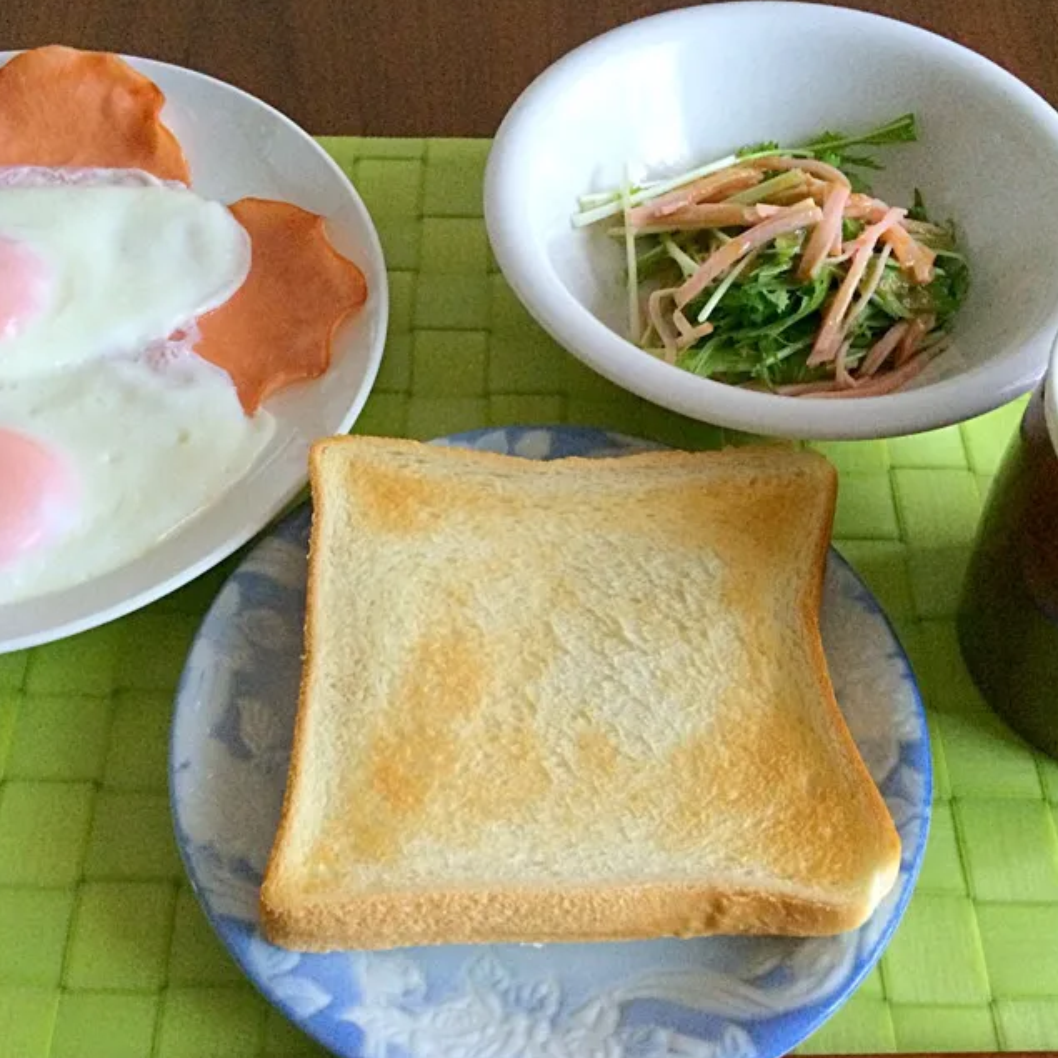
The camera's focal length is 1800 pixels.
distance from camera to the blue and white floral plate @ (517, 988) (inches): 14.0
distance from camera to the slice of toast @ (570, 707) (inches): 15.1
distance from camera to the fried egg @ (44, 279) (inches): 18.8
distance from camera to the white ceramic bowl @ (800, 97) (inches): 19.2
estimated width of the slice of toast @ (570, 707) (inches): 4.5
